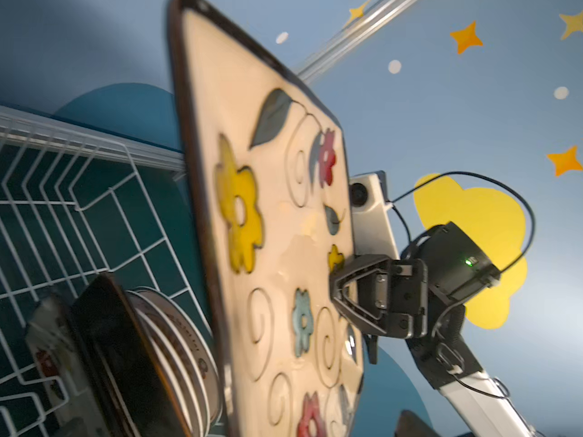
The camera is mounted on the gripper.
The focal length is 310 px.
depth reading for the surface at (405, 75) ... 79 cm.
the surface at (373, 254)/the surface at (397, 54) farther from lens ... The surface at (397, 54).
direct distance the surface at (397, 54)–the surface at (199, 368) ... 77 cm.
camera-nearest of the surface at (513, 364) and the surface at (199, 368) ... The surface at (199, 368).
